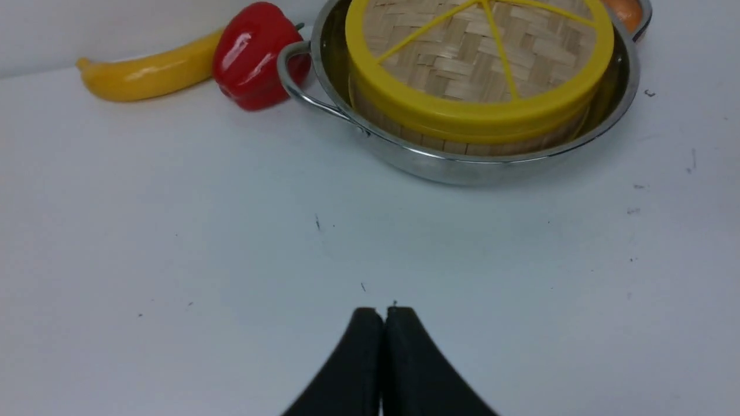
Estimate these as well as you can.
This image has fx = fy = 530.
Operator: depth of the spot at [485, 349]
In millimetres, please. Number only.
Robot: 364
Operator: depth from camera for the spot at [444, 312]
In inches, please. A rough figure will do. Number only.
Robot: 15
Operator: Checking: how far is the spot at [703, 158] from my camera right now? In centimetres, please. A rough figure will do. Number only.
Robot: 47
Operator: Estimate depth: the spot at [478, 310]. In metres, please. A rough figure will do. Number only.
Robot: 0.38
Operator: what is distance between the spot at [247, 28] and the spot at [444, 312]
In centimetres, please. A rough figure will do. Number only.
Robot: 30
